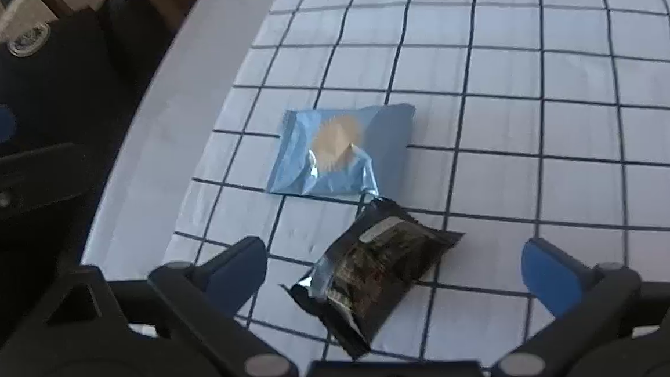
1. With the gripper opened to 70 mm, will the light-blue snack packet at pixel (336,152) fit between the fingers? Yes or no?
yes
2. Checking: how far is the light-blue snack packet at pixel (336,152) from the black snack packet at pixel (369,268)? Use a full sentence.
Between the light-blue snack packet at pixel (336,152) and the black snack packet at pixel (369,268), the distance is 74 mm.
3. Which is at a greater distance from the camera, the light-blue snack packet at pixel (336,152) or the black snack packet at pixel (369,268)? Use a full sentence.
Of the light-blue snack packet at pixel (336,152) and the black snack packet at pixel (369,268), the more distant from the viewpoint is the light-blue snack packet.
